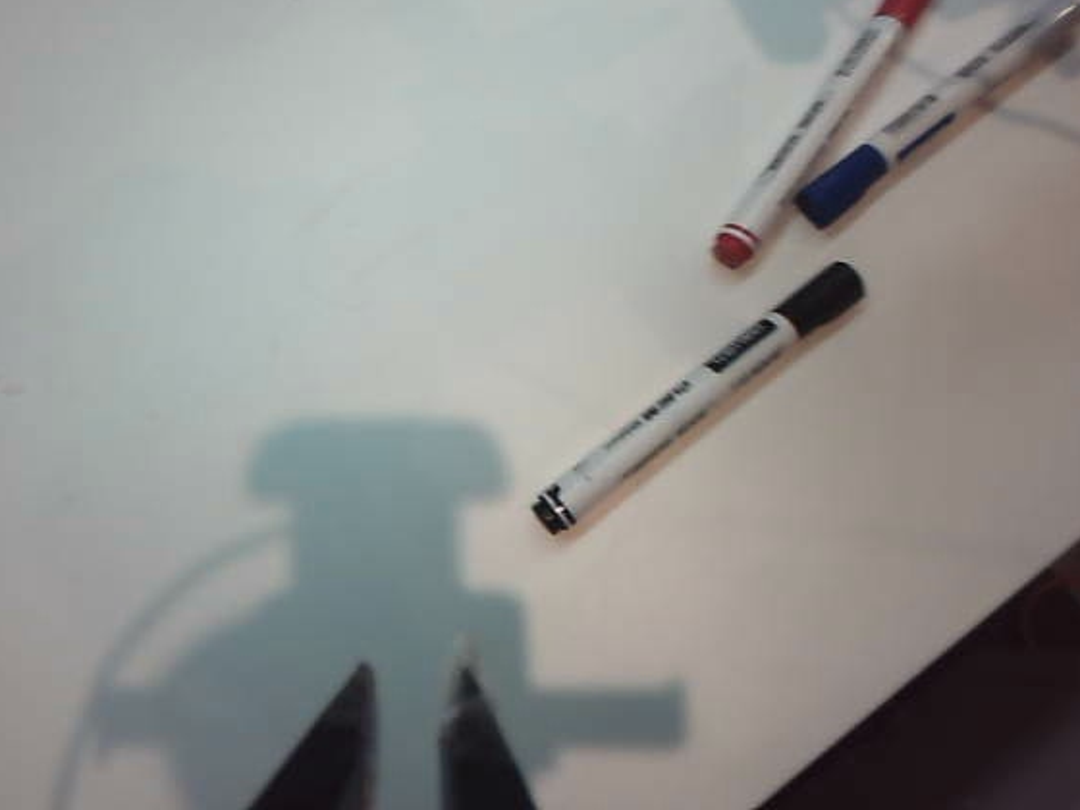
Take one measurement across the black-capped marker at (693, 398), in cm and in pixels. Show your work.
Physical size ≈ 14.4 cm
Opposite edges: (539, 520), (855, 272)
Size in the image = sqrt((855 - 539)^2 + (520 - 272)^2) = 402 px
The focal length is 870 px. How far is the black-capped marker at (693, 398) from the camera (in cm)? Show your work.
Distance from the camera = focal length * physical size / size in the image = 870 * 14.4 / 402 = 31.2 cm
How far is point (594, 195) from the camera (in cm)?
33.9
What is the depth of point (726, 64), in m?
0.35
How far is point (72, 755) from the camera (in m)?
0.30
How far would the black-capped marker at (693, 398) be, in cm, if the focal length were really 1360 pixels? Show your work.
Distance from the camera = focal length * physical size / size in the image = 1360 * 14.4 / 402 = 48.7 cm
